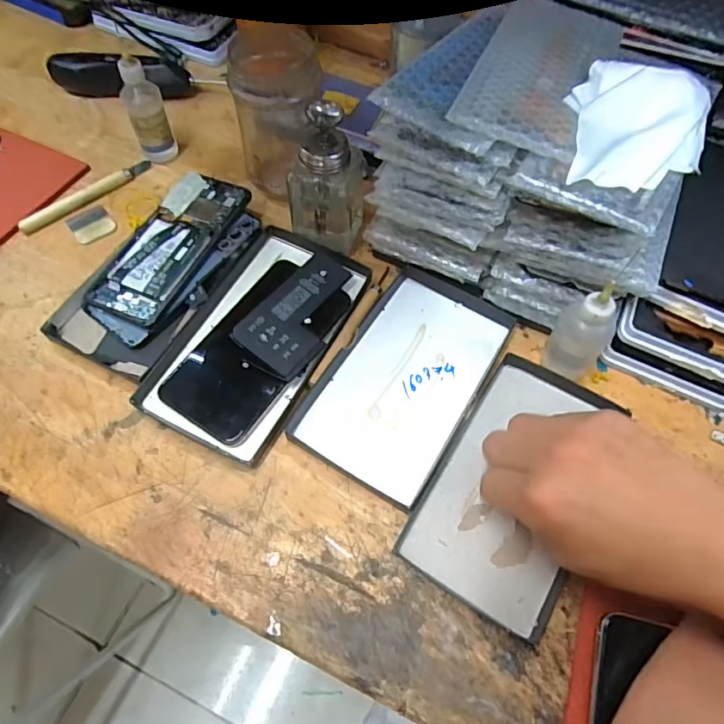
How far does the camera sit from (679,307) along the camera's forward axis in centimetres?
36.4

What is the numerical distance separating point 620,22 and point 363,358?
32.2cm

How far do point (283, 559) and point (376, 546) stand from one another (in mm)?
60

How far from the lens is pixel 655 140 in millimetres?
299

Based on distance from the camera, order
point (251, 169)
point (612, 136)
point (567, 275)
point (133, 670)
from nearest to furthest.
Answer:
point (612, 136)
point (567, 275)
point (251, 169)
point (133, 670)

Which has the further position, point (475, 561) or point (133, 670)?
point (133, 670)

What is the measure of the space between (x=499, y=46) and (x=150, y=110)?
29.9 cm

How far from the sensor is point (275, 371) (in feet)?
1.22

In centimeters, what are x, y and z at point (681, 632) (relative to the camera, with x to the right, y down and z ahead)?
(17.4, 14.7, 27.2)

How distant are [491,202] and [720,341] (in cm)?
19.2

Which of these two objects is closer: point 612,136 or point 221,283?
point 612,136

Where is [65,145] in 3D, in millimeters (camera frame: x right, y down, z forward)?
(-289, -211, 487)

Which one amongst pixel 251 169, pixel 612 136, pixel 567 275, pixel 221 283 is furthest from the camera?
pixel 251 169

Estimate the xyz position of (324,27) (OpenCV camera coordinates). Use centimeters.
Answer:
(-4.3, -38.3, 57.1)

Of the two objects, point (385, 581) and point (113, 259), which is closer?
point (385, 581)

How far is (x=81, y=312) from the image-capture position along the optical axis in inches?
15.66

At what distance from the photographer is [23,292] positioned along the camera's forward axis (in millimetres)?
408

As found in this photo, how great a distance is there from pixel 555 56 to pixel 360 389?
275mm

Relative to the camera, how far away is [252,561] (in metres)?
0.32

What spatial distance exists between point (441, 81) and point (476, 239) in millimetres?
110

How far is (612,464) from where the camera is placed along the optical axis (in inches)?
10.02

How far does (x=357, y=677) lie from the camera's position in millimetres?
291

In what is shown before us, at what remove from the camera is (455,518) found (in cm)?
33.5
